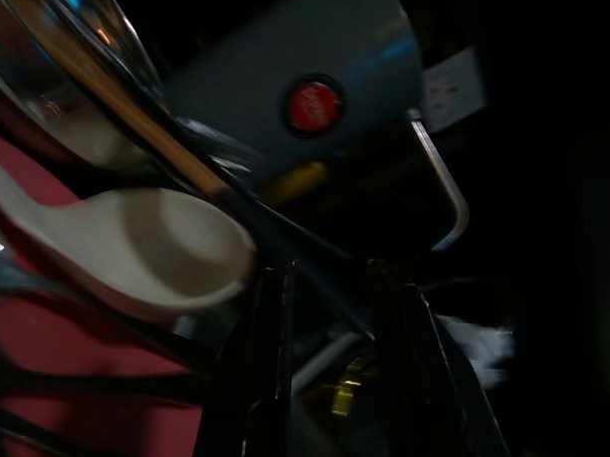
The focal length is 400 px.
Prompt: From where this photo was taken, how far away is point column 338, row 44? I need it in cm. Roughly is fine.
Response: 30

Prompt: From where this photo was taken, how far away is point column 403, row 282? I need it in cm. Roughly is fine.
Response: 9

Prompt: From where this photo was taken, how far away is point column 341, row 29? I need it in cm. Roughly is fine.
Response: 30

